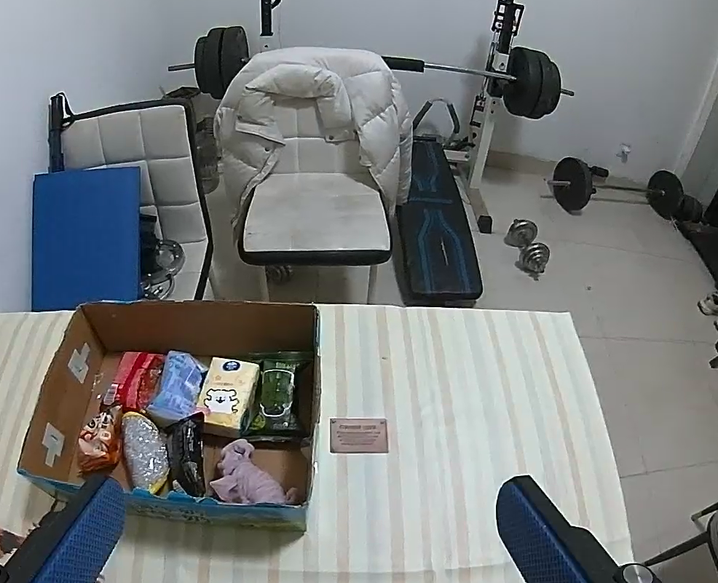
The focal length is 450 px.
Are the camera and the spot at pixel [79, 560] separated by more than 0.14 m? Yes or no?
no
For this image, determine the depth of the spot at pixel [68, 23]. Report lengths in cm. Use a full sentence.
The estimated depth of the spot at pixel [68, 23] from the camera is 93 cm.
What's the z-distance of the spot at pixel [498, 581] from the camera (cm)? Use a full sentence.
The spot at pixel [498, 581] lies at roughly 44 cm from the camera.
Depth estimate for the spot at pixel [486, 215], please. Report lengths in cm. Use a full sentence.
The spot at pixel [486, 215] sits 205 cm from the camera.
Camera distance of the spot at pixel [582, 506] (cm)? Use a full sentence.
From where the picture was taken, the spot at pixel [582, 506] is about 51 cm away.
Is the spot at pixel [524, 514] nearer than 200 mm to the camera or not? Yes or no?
yes
